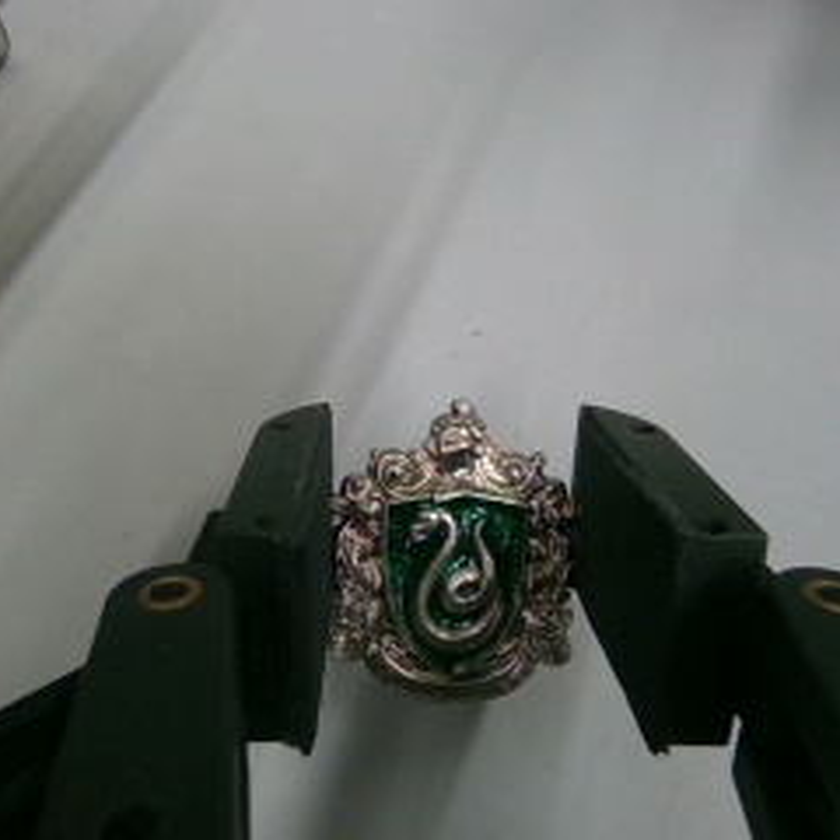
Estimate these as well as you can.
[request] Before the grasp: does the crest badge at 453,614 fit within a 5.8 centimeters grip aperture? Return a boolean.
[reply] true
[request] depth from camera for the crest badge at 453,614
I need it in centimeters.
[reply] 8.4 centimeters from the camera.
